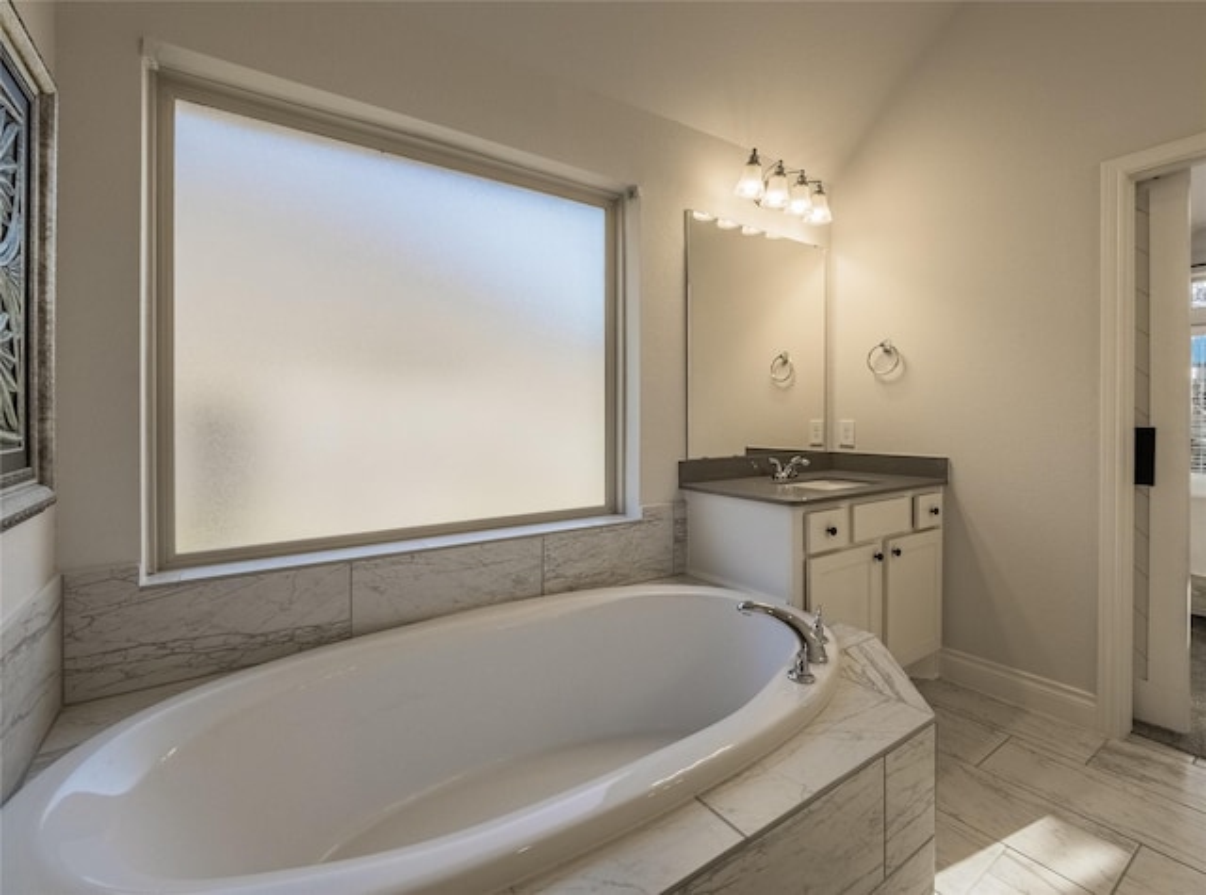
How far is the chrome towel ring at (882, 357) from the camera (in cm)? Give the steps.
Edges: (885, 339), (885, 379)
Physical size ~ 18.0 cm
Size in pixels = 379 - 339 = 40 px
Focal length ~ 550 px
Depth = focal length * physical size / size in pixels = 550 * 18.0 / 40 = 247.5 cm
